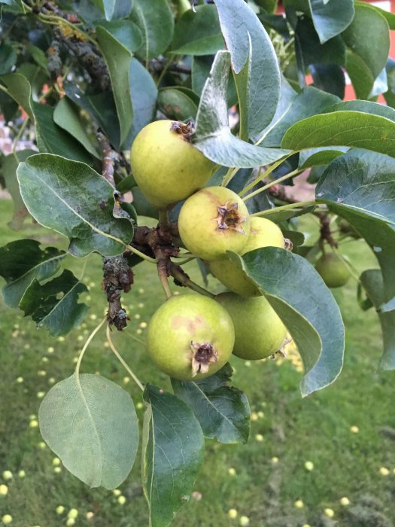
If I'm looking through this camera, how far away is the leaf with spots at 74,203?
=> 36.7 cm
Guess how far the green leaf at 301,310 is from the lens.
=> 32.1 cm
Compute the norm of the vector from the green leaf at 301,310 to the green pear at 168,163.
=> 8.9 cm
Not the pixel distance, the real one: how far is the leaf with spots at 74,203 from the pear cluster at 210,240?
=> 7.5 cm
